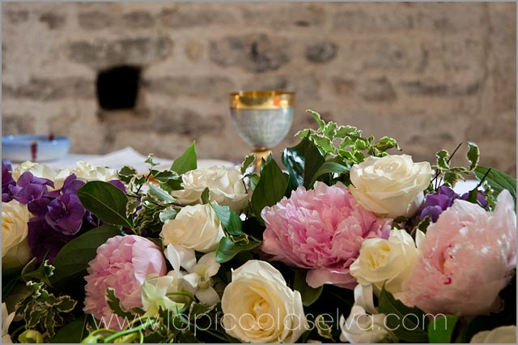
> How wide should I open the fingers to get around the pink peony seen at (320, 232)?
Around 103 millimeters
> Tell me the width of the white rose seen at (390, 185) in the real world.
Around 68 millimeters
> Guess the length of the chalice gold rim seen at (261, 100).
Around 105 millimeters
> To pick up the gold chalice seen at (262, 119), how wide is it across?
Around 100 millimeters
